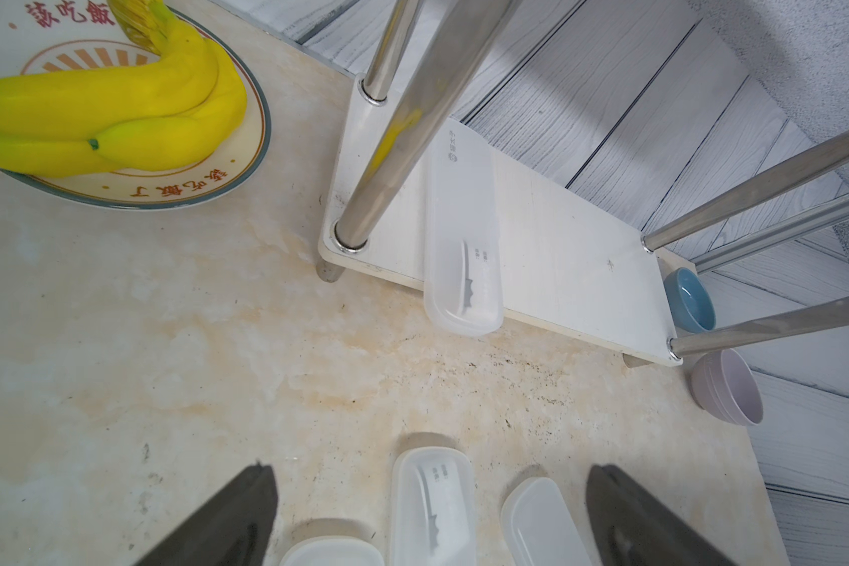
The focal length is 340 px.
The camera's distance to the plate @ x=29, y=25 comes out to two hundred fifty millimetres.
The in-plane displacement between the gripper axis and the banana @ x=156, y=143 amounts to one hundred seventy-seven millimetres to the left and sixty-five millimetres up.
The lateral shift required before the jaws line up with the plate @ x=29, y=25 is two hundred eighty-nine millimetres to the left.
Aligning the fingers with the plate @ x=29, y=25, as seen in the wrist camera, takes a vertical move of one hundred thirty-five millimetres up.
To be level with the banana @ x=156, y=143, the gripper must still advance one hundred seventy-nine millimetres.
